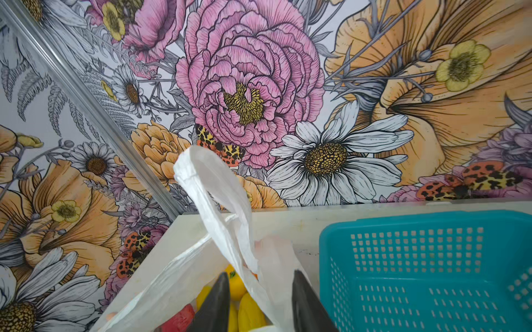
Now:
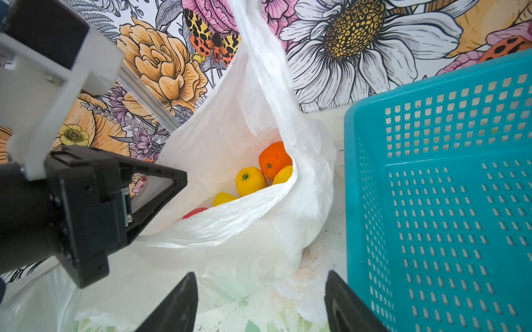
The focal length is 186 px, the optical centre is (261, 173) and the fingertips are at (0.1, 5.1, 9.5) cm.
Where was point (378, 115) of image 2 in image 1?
[345, 238]
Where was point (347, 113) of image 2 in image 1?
[321, 232]
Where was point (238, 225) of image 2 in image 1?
out of view
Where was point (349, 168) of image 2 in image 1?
[323, 282]
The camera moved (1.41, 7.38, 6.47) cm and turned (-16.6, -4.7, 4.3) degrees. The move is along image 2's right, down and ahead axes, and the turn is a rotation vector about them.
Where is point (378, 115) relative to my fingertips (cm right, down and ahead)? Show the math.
In image 1: (345, 238)
Lens distortion: small, but non-square pixels can throw off triangulation
Depth by eye: about 25.7 cm
Right of the camera: about 16.2 cm
Down from the camera: about -7.5 cm
From the fingertips = (right, down, depth) - fingertips = (16.2, -7.5, 25.7) - (0.1, 5.1, 9.5) = (16.1, -12.6, 16.2) cm
If I closed now, would that point be between the fingertips? no
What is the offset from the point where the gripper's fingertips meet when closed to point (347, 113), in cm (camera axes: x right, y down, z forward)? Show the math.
In image 1: (321, 232)
Lens distortion: small, but non-square pixels can throw off triangulation
Depth by eye: about 26.6 cm
Right of the camera: about 12.4 cm
Down from the camera: about -8.1 cm
From the fingertips = (right, down, depth) - fingertips = (12.4, -8.1, 26.6) - (0.1, 5.1, 9.5) = (12.3, -13.2, 17.1) cm
If I closed now, would that point be between the fingertips? no
